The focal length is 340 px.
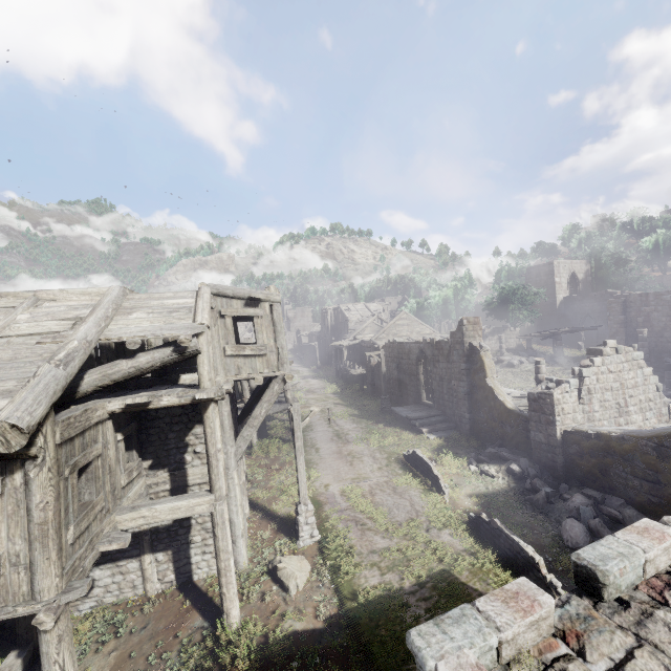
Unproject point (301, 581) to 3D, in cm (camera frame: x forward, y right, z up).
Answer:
(995, -101, -729)

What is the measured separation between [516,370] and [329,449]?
21719 mm

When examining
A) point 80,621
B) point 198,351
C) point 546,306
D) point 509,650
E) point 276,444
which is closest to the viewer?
point 509,650

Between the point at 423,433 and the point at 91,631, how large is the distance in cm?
1639

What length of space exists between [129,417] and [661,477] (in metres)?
16.5

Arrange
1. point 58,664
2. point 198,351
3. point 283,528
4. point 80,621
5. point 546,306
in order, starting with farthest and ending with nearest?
point 546,306 > point 283,528 > point 80,621 > point 198,351 > point 58,664

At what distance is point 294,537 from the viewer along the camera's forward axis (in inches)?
469

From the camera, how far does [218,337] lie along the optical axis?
10891 millimetres

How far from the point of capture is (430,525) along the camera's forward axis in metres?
11.8

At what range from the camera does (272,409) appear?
66.0 ft

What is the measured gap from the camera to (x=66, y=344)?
22.9 feet

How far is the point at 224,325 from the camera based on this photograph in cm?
1105

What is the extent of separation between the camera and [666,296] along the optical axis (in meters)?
26.1

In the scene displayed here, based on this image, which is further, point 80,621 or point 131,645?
point 80,621

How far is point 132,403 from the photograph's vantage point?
25.8ft

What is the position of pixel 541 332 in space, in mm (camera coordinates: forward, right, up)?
(33125, 20341, 259)

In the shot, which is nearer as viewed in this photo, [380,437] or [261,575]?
[261,575]

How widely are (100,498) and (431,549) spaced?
30.9 feet

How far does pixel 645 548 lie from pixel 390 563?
27.3 feet

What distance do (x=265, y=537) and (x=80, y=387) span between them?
817cm

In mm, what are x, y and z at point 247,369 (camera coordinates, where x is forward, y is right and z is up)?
(11242, -2934, -1142)

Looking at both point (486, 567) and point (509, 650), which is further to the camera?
point (486, 567)

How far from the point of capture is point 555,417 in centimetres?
1377
